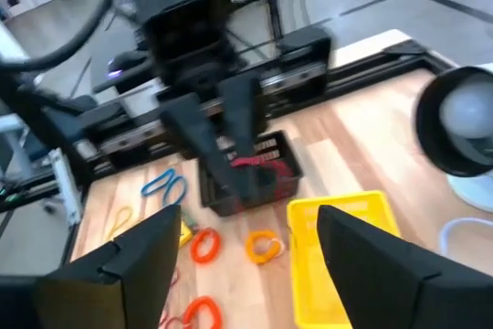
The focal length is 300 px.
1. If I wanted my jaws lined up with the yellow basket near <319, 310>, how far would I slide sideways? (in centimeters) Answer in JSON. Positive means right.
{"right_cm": 10.2}
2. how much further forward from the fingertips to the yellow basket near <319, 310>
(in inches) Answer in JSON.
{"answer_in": 6.4}
